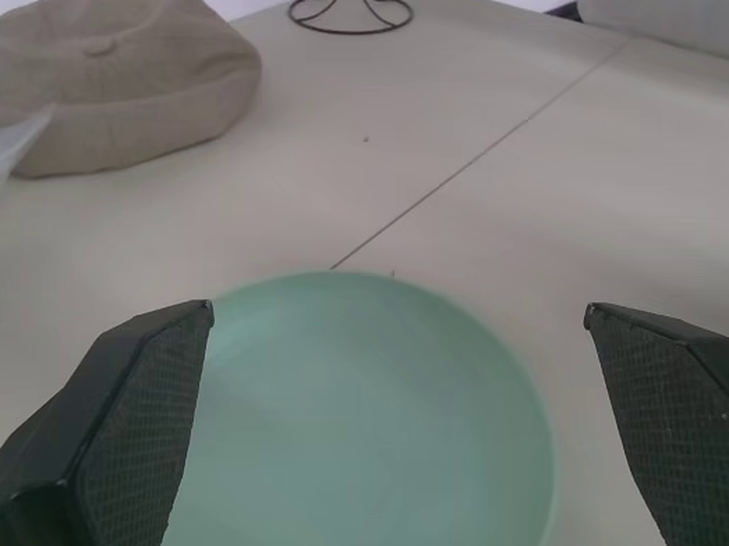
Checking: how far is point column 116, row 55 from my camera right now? 0.443 m
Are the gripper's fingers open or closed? Open
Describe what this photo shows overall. A pale green round dish sits on a light tabletop between two dark gripper fingers. A beige cloth item, which looks like a hat, lies at the upper left. Part of a dark wire object is visible at the top edge.
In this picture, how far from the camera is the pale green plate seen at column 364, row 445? 0.245 m
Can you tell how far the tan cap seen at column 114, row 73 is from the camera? 0.436 m
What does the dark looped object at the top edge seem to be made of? Metal wire
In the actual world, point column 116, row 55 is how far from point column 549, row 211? 0.364 m
